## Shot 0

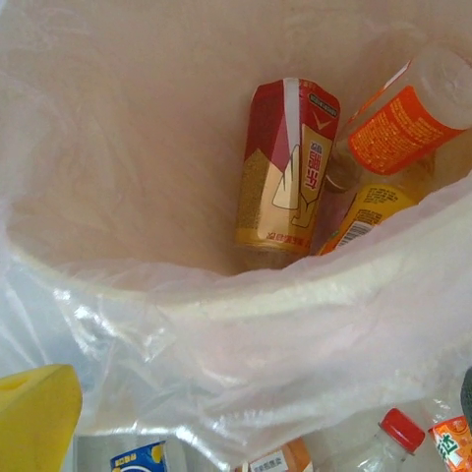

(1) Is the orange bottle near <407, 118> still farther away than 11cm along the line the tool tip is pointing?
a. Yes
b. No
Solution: a
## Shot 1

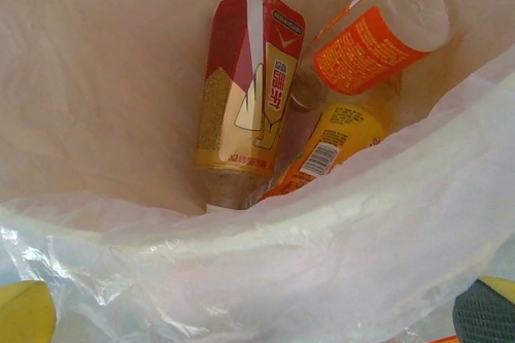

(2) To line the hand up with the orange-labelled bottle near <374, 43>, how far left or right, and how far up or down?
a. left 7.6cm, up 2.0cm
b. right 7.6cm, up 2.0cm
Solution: b
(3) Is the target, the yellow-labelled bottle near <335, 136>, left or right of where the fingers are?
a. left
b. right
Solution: b
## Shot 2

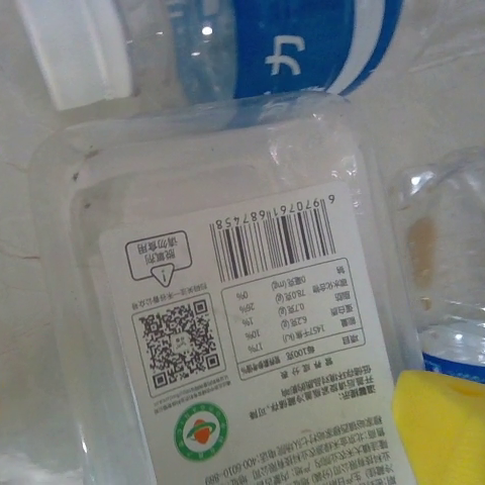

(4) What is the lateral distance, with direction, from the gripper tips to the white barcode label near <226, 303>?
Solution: Right 0.7cm.
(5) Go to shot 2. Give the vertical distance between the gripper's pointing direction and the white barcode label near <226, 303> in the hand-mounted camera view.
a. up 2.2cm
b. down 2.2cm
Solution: a
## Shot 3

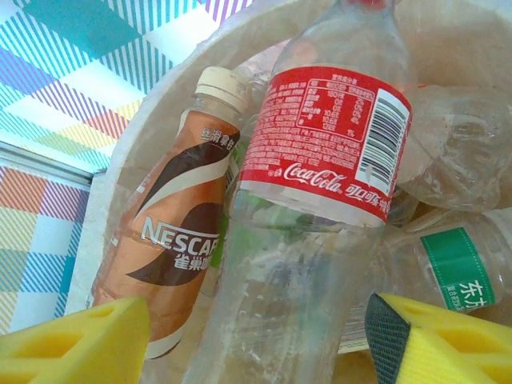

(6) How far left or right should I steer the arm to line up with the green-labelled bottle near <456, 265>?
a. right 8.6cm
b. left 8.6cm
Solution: a
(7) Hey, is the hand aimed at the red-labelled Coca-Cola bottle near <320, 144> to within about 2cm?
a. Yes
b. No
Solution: b
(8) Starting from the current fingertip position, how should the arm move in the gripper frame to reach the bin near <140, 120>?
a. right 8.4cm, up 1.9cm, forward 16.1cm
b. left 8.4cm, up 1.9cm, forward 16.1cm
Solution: b
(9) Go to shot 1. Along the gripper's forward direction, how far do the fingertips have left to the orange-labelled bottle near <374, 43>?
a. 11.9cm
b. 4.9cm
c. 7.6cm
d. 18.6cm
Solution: d
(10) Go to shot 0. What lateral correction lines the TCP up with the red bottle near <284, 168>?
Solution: Right 1.3cm.
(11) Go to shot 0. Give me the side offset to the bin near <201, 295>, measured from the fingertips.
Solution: Left 1.6cm.
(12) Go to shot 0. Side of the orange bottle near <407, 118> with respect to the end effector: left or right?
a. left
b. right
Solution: b
